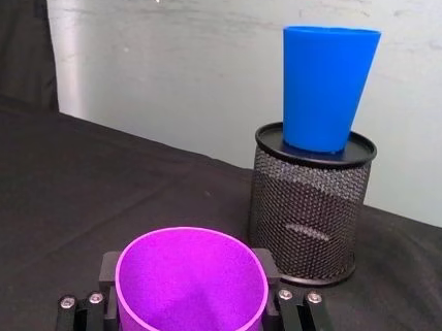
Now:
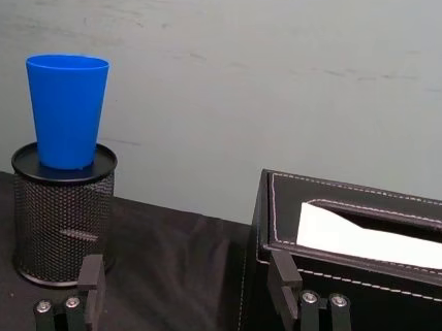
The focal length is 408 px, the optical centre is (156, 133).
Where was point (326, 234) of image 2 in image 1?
out of view
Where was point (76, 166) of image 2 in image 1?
[328, 150]
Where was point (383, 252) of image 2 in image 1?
out of view
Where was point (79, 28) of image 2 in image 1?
[293, 21]
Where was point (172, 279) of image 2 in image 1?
[437, 303]
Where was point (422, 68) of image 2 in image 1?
out of view
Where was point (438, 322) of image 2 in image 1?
out of view
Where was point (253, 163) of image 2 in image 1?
out of view
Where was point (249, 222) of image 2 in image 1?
out of view
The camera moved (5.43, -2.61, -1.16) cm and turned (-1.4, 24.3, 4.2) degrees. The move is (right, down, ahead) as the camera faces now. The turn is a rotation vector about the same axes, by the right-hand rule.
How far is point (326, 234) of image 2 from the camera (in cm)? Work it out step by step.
Match in image 1: out of view, so can't triangulate
Estimated depth ≈ 25.9 cm
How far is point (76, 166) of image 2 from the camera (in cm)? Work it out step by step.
Match in image 1: (328, 150)
Lens distortion: small
Corrected for the turn = (328, 150) rotated by (1.4, -24.3, -4.2) degrees = (146, 133)
Disparity in x = 146 − 76 = 70 px
Pixels from centre = 146 − 156 = -10 px
Depth = (focal length × move right − pixels from centre × move ahead) ÷ disparity = (408 × 5.43 − (-10) × (-1.16)) ÷ 70 = (2215.44 − 11.6) ÷ 70 = 2203.84 ÷ 70 = 31.5 cm
